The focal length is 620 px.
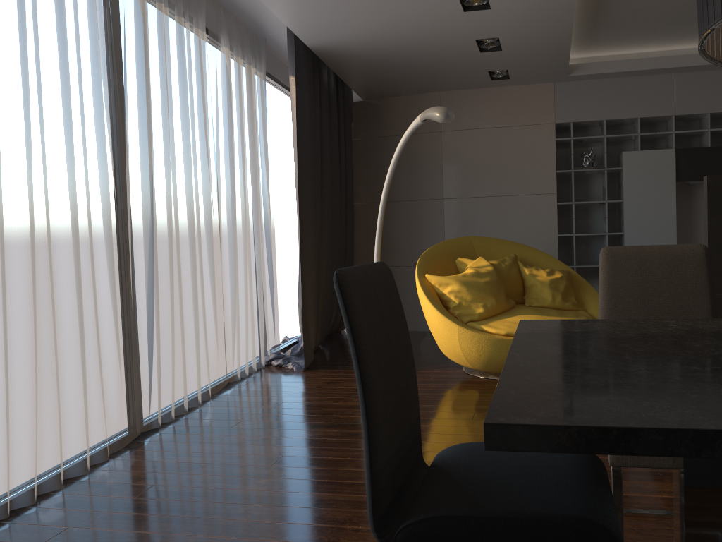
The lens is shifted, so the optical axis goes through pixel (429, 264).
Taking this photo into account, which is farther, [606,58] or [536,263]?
[606,58]

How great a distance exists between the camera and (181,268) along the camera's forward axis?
379cm

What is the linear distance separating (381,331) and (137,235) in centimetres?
244

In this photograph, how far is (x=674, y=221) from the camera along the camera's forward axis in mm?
6032

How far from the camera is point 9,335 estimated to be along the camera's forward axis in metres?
2.43

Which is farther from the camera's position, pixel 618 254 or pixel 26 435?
pixel 26 435

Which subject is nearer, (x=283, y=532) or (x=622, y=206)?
(x=283, y=532)

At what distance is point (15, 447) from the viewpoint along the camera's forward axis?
2430 millimetres

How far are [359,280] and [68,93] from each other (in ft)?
6.99

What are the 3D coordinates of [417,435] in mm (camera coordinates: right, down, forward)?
(-31, 429, 1557)

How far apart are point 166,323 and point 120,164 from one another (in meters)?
0.93

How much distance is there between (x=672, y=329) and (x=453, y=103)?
5.11 metres

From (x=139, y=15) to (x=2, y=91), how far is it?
3.57 ft

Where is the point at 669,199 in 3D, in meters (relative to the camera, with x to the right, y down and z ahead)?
(2.34, -0.64, 6.03)

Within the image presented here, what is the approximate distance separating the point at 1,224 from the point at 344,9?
2486mm

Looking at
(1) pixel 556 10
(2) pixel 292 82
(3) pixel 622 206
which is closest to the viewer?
(1) pixel 556 10

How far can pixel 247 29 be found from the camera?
16.1ft

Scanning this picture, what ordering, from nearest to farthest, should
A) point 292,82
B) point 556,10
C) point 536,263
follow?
1. point 556,10
2. point 292,82
3. point 536,263

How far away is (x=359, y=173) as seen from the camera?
678 centimetres

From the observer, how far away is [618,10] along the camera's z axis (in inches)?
186

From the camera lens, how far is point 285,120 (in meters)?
5.98

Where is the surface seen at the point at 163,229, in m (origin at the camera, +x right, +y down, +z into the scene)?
(-1.52, -0.20, 3.53)

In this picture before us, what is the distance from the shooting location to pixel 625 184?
6098mm
